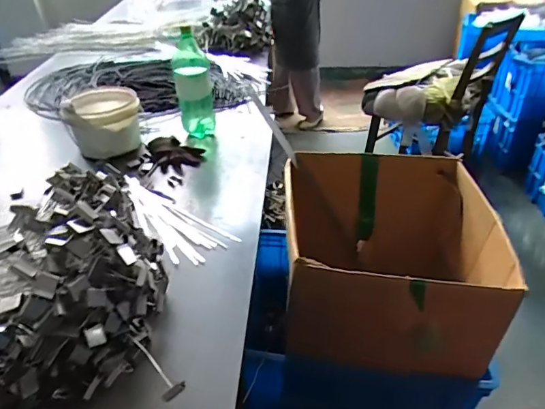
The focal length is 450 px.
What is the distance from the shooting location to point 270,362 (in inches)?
42.13

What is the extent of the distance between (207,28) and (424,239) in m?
1.923

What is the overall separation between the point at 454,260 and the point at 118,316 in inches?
36.28

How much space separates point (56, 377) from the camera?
66.6cm

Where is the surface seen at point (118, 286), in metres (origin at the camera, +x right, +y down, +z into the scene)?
(-0.240, 0.128, 0.700)

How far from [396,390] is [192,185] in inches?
29.38

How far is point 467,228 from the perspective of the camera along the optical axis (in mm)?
1214

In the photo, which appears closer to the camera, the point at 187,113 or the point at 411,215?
the point at 411,215

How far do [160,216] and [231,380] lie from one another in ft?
1.584

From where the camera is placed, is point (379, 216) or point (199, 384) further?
point (379, 216)

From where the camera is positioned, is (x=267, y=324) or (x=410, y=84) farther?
(x=410, y=84)

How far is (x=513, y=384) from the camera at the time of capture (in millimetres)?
1813

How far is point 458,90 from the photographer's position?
76.28 inches

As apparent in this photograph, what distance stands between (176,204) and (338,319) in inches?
19.11

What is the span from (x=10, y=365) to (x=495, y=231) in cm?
97.6

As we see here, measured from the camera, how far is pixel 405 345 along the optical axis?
1015 mm

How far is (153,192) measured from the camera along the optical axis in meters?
1.191

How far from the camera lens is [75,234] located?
654 millimetres

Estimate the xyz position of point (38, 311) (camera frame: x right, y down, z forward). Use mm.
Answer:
(-319, 145, 611)

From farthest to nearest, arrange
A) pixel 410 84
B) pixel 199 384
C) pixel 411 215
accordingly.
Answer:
pixel 410 84 → pixel 411 215 → pixel 199 384

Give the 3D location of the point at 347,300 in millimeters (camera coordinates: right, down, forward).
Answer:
(159, 202, 944)

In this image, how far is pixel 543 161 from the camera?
2.432 metres

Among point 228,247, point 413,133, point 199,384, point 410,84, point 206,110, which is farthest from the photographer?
point 413,133
